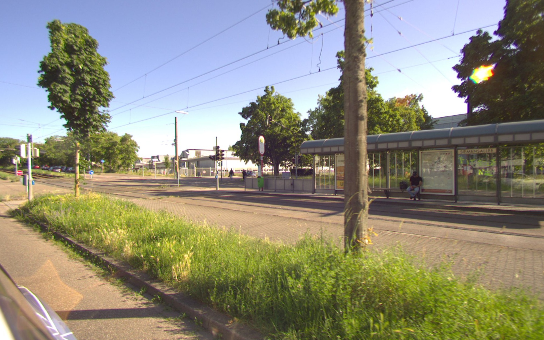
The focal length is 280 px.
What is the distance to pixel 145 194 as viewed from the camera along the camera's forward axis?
19378mm

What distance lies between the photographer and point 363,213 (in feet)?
31.4

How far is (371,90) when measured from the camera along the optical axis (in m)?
3.01

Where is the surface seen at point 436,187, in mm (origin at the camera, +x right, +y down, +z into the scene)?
(7201, 788, 12097)

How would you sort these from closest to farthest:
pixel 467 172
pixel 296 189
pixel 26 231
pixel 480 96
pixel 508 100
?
pixel 26 231 < pixel 467 172 < pixel 296 189 < pixel 480 96 < pixel 508 100

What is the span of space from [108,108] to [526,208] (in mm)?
15109

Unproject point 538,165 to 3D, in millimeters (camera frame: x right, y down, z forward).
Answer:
(9591, -121, 10030)

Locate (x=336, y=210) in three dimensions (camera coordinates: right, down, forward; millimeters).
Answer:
(2514, 1465, 10300)

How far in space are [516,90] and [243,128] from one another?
89.4 feet

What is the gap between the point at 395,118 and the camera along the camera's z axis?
27927 mm

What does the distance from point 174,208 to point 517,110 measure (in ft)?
81.5

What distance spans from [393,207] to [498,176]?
89.7 feet

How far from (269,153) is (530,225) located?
3142cm

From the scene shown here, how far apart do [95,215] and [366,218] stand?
7901mm

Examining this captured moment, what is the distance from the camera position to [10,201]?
49.4ft

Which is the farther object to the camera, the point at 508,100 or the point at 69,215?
the point at 508,100

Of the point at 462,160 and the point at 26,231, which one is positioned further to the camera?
the point at 462,160

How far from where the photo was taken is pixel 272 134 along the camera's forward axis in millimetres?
32625

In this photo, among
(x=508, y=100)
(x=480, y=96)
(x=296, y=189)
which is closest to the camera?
(x=296, y=189)

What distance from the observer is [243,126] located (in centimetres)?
3710

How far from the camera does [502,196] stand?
57.0 feet

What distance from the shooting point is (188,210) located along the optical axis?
977cm

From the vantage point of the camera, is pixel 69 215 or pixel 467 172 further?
pixel 467 172
